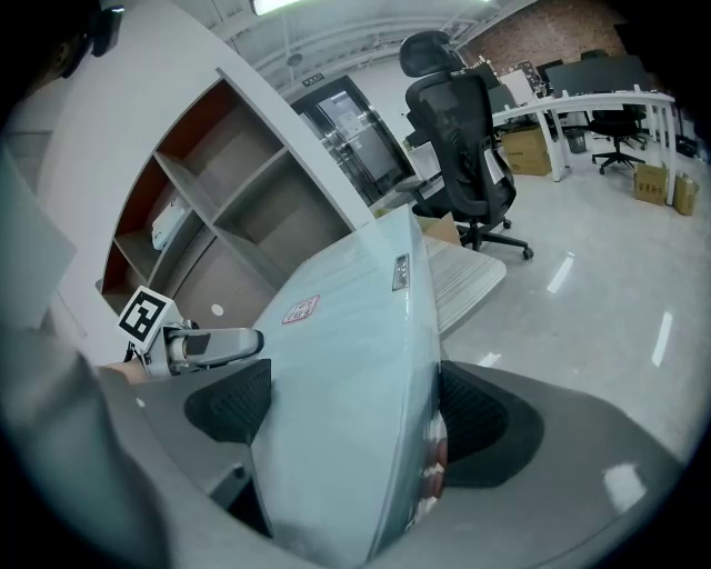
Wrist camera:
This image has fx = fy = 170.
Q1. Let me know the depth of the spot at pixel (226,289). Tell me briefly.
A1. The spot at pixel (226,289) lies at roughly 50.9 centimeters from the camera.

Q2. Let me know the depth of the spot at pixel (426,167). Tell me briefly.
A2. The spot at pixel (426,167) lies at roughly 276.7 centimeters from the camera.

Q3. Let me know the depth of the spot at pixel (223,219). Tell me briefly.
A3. The spot at pixel (223,219) lies at roughly 34.7 centimeters from the camera.

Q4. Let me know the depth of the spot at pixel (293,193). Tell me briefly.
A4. The spot at pixel (293,193) lies at roughly 44.2 centimeters from the camera.

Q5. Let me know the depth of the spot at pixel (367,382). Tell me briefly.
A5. The spot at pixel (367,382) lies at roughly 6.4 centimeters from the camera.

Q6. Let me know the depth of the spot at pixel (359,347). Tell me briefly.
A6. The spot at pixel (359,347) lies at roughly 8.1 centimeters from the camera.

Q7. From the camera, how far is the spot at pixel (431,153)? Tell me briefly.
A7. Relative to the camera, the spot at pixel (431,153) sits at a depth of 265.6 centimeters.

